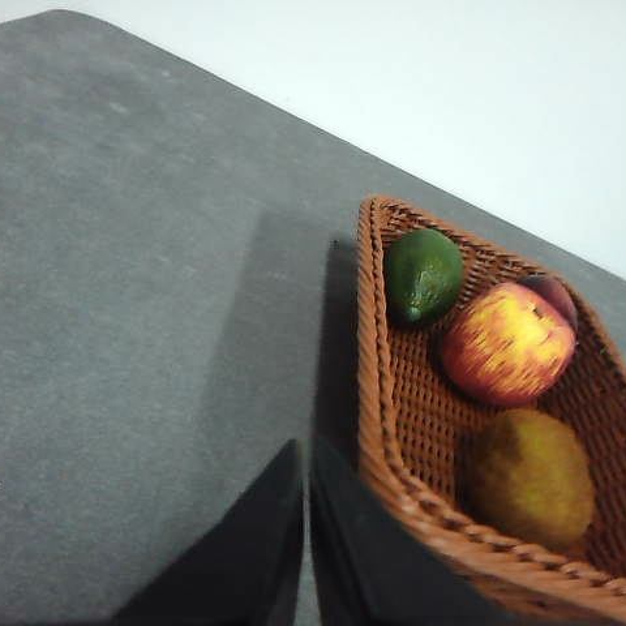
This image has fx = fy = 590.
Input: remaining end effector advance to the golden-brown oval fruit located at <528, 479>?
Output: 12.1 cm
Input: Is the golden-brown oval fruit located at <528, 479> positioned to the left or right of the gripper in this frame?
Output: right
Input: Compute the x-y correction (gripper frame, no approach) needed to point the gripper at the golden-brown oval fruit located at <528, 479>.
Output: right by 9.9 cm / down by 9.3 cm
